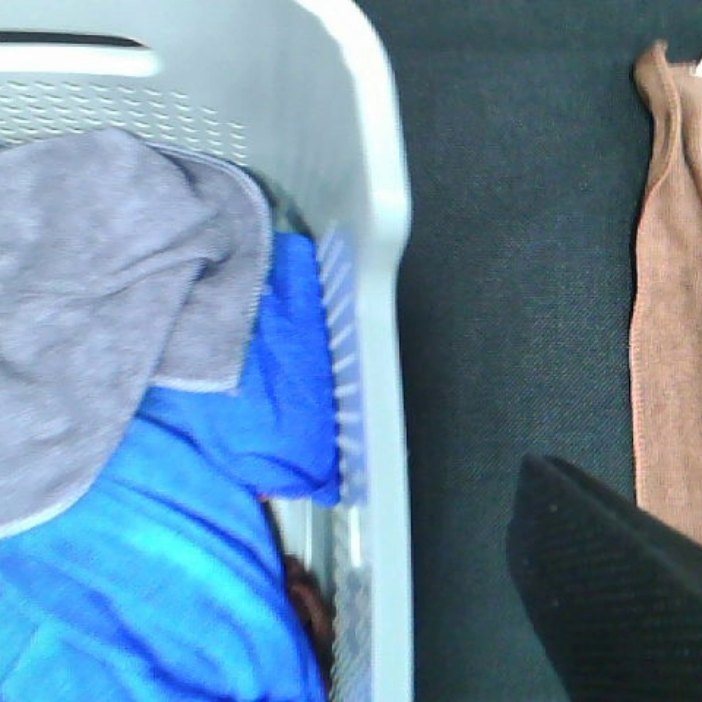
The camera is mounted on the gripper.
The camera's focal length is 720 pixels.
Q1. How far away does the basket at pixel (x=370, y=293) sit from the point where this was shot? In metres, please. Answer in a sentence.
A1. The z-distance from the camera to the basket at pixel (x=370, y=293) is 0.228 m.

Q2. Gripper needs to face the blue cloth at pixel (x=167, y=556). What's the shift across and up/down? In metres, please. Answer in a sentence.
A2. The lateral and vertical move bringing the gripper in line with the blue cloth at pixel (x=167, y=556) is 0.034 m to the left and 0.137 m down.

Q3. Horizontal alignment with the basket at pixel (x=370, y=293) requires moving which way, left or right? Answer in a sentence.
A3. To line up with the basket at pixel (x=370, y=293), the gripper must shift right.

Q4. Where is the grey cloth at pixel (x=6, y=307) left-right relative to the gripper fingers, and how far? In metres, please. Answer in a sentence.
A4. The left/right gap between the gripper fingers and the grey cloth at pixel (x=6, y=307) measures 0.112 m to the left.

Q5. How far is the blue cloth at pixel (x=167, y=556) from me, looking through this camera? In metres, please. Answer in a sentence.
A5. Along the camera's viewing axis, the blue cloth at pixel (x=167, y=556) is 0.317 m out.

